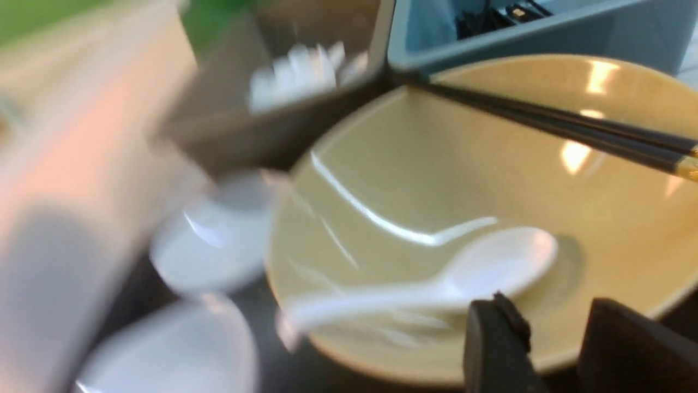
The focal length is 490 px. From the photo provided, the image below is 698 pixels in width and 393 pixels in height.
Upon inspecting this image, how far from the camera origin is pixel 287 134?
1.365 ft

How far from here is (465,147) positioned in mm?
326

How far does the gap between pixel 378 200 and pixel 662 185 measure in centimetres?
16.0

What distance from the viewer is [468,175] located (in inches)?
12.87

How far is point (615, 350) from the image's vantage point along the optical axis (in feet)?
0.373

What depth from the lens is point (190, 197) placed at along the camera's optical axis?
22.56 inches

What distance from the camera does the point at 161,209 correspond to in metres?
0.535

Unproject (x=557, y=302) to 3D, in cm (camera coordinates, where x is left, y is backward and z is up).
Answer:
(-10.5, -26.2, -5.1)

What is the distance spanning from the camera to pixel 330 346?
0.723 feet

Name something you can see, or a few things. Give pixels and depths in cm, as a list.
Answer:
- spoon [479, 273]: 29.1 cm

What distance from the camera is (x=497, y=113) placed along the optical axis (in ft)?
0.995

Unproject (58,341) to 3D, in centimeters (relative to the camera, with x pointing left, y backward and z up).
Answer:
(23.9, -39.6, -10.8)

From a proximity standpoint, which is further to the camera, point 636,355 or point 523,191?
point 523,191

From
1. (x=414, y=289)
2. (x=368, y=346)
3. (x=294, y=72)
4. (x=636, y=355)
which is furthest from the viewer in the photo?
(x=294, y=72)

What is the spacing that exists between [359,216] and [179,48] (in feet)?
1.287

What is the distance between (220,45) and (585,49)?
1.342ft

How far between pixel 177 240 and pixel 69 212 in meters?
0.092
